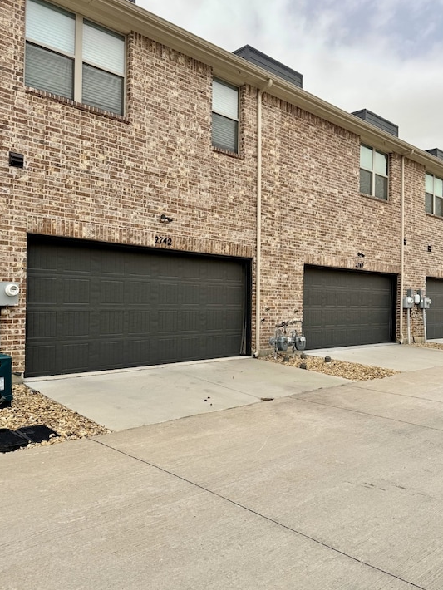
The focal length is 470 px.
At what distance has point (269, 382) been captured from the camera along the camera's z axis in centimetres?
810

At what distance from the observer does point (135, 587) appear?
2.48m

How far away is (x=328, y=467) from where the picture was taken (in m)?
4.24

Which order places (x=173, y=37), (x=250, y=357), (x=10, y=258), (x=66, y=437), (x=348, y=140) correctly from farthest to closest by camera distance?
1. (x=348, y=140)
2. (x=250, y=357)
3. (x=173, y=37)
4. (x=10, y=258)
5. (x=66, y=437)

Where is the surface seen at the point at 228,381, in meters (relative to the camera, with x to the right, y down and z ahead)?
(0.12, 1.47, 8.10)

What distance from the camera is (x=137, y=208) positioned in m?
8.63

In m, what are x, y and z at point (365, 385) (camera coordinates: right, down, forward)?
(2.51, 1.57, 8.20)

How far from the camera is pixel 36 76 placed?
772 cm

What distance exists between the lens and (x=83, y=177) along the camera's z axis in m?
8.01

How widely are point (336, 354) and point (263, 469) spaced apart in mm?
7946

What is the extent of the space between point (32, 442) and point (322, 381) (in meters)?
5.13

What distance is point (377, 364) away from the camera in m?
10.4

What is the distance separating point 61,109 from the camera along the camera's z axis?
7800 millimetres

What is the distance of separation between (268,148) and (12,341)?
22.9ft

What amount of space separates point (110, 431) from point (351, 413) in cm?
310

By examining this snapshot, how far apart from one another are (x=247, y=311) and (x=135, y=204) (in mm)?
3610

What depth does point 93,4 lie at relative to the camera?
315 inches

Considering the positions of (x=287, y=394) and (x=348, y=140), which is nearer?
(x=287, y=394)

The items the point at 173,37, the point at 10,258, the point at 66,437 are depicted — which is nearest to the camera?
the point at 66,437

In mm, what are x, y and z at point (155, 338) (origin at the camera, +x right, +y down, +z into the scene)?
(-1286, 846, 9229)

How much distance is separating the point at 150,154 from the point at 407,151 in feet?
30.6

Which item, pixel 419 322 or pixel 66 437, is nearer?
pixel 66 437

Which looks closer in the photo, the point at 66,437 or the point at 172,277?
the point at 66,437
